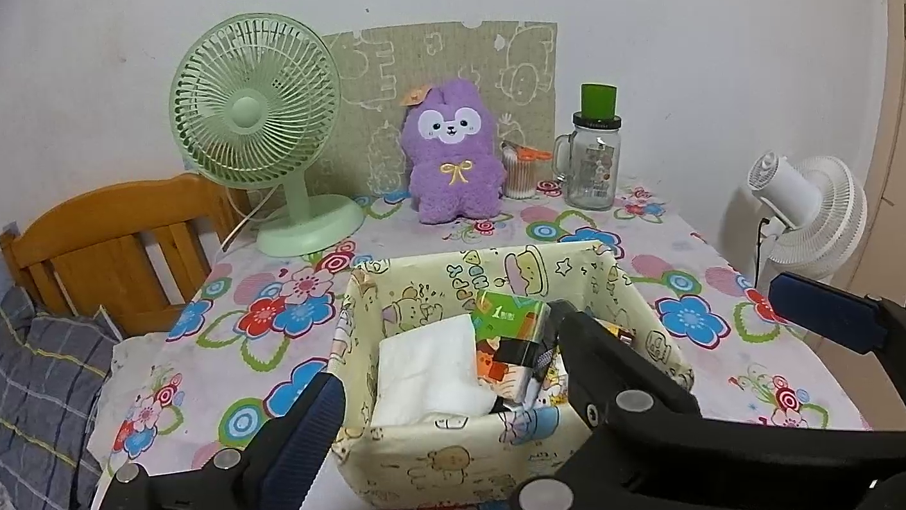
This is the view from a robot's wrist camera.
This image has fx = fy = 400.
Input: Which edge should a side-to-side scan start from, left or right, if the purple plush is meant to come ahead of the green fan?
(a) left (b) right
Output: b
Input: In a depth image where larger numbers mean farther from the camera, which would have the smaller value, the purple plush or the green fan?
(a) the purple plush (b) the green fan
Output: b
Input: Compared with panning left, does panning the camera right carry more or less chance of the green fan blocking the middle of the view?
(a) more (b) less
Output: b
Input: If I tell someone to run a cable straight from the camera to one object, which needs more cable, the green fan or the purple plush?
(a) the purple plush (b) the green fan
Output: a
